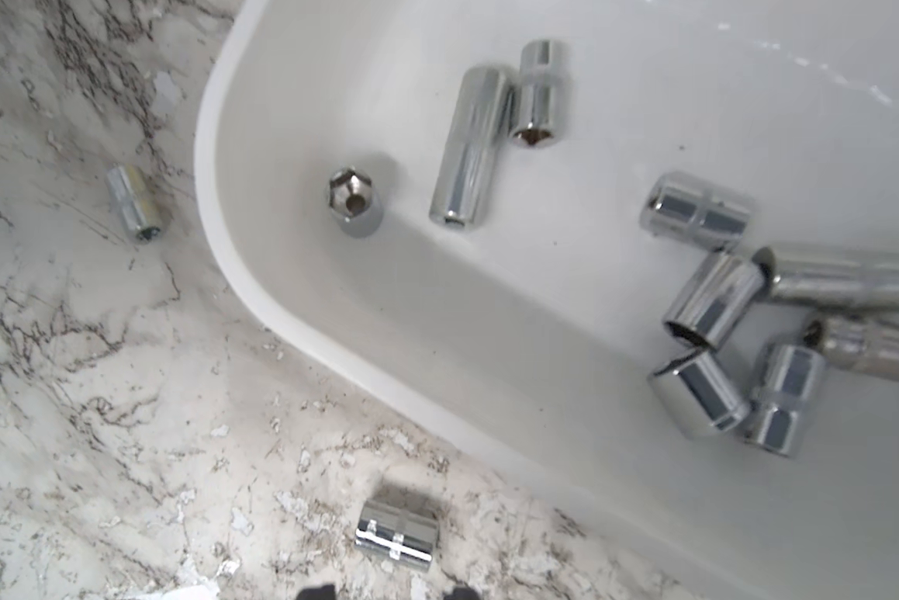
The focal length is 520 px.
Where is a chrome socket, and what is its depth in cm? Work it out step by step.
Position in the image: (864, 345)
Opposite edges: (858, 372), (869, 317)
Apparent size = sqrt((869 - 858)^2 + (372 - 317)^2) = 56 px
True size: about 1.5 cm
Distance from the camera = focal length * true size / apparent size = 520 * 1.5 / 56 = 13.9 cm
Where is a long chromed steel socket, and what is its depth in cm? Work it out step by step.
Position in the image: (854, 280)
Opposite edges: (852, 310), (857, 250)
Apparent size = sqrt((857 - 852)^2 + (310 - 250)^2) = 60 px
True size: about 1.8 cm
Distance from the camera = focal length * true size / apparent size = 520 * 1.8 / 60 = 15.6 cm
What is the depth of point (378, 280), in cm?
18.3
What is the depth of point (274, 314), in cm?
12.0
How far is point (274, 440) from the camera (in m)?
0.184
